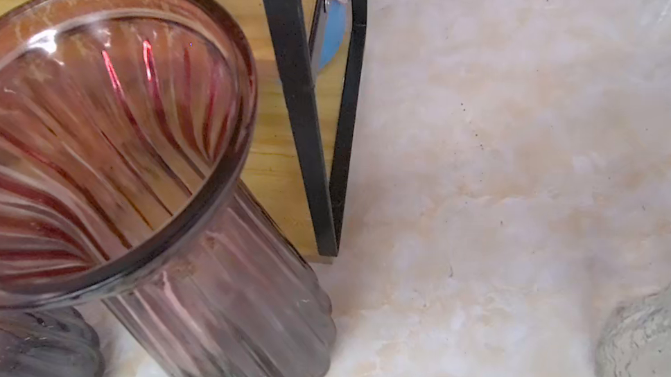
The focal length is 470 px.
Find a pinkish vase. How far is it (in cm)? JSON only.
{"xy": [66, 190], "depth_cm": 15.6}
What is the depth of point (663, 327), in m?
0.216
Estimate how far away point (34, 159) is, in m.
0.148
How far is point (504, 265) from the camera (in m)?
0.314
